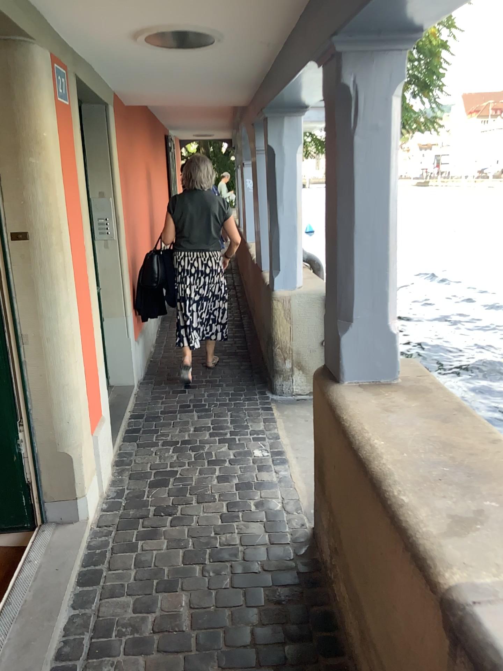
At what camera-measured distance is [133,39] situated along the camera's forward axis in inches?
89.6

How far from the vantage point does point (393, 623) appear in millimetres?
1252

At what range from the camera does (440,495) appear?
1.26 metres

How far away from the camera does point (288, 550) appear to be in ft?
7.36

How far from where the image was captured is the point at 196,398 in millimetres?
3875

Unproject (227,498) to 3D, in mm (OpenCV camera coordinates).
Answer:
(-108, 813, 2639)

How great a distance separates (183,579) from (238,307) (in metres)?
2.63

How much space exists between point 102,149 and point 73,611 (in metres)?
2.65

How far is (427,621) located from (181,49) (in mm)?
2387

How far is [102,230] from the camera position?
3615 mm

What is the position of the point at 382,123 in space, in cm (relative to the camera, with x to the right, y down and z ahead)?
(43, -66, 178)

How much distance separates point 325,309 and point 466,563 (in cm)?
110

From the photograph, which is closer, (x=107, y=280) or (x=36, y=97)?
(x=36, y=97)

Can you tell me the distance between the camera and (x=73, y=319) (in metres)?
2.29

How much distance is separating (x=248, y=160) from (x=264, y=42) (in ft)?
7.01

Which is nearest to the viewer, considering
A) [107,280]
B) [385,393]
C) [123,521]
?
[385,393]

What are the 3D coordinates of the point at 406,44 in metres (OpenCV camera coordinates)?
(0.48, -0.87, 1.69)

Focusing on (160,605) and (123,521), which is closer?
(160,605)

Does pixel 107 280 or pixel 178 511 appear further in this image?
pixel 107 280

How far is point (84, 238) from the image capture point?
241 centimetres

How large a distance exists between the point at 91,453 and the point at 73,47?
5.93 feet

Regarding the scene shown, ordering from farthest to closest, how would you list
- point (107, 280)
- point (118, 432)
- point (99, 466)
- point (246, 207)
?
point (246, 207) > point (107, 280) > point (118, 432) > point (99, 466)

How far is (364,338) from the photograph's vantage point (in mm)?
1961
